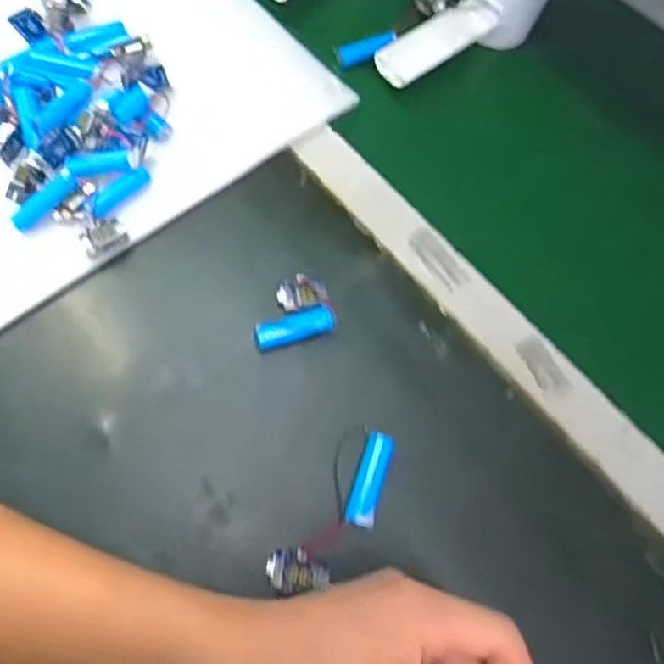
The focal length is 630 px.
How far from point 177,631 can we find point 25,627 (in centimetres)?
6.7

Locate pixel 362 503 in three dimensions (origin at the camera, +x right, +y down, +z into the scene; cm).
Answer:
(1.5, 9.2, 36.8)

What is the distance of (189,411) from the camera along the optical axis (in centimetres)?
40.3

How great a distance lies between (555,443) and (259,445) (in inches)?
6.91

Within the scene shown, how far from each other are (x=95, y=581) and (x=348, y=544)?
134mm

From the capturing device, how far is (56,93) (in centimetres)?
41.0

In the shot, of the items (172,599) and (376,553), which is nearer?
(172,599)

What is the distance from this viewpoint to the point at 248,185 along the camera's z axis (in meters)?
0.44

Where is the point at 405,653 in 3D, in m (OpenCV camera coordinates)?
(0.027, 0.123, 0.270)

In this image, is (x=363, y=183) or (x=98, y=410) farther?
(x=363, y=183)

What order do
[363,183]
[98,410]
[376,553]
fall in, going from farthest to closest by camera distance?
[363,183] > [98,410] > [376,553]

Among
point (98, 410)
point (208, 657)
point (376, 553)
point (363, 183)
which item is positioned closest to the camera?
point (208, 657)

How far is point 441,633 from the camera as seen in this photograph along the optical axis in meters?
0.28

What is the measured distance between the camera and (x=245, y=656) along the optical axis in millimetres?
284

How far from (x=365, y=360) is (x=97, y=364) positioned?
0.567 ft

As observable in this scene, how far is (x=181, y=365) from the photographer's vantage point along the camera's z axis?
1.352 ft

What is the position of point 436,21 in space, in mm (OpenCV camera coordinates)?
(82, -247, 492)

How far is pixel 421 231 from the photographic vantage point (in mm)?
450

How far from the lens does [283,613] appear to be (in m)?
0.29

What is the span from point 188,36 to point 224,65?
0.04 meters

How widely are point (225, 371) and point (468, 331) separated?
0.16 m

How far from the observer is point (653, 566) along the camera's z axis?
38.4 cm
